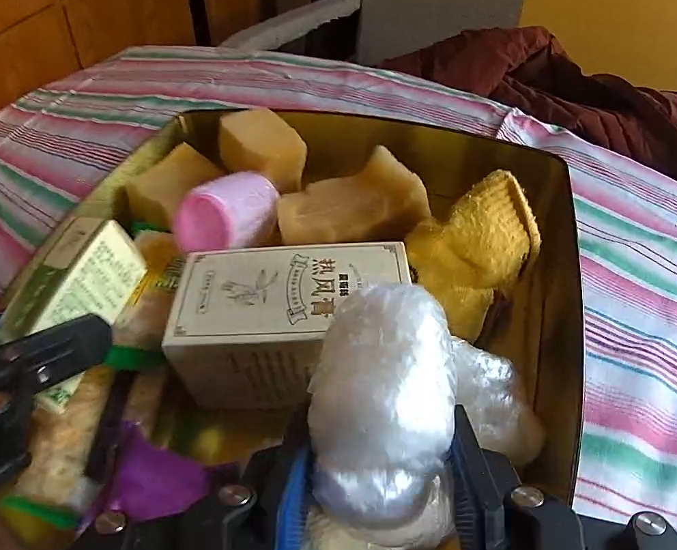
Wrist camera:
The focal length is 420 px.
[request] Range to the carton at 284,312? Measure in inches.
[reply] Around 6.0 in
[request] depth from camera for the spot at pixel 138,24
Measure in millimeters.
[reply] Around 869 mm
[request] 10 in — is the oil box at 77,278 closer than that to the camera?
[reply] Yes
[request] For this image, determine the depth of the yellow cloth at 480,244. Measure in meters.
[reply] Around 0.165 m
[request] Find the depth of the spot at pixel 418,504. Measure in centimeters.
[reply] Around 8.9 cm
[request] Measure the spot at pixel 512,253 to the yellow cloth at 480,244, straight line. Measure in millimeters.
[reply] Around 17 mm
